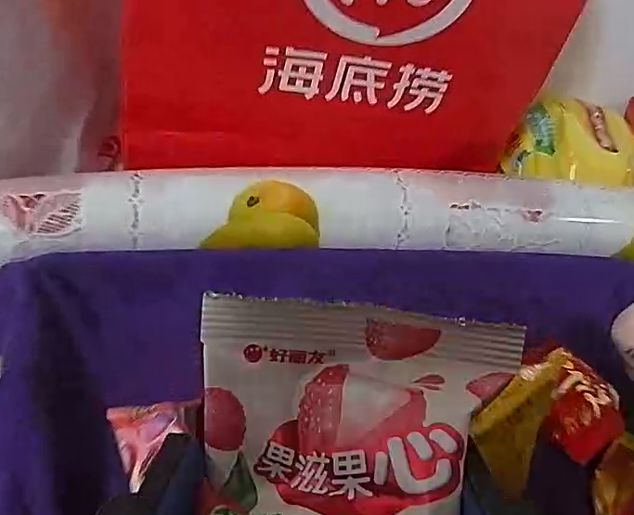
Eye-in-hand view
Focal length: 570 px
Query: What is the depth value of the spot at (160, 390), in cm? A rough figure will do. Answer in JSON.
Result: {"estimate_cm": 23}
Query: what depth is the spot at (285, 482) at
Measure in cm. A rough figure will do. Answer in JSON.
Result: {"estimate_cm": 10}
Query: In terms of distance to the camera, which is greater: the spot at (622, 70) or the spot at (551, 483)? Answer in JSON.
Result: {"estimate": "spot at (622, 70)"}
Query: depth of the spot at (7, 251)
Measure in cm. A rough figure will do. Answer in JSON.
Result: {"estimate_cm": 21}
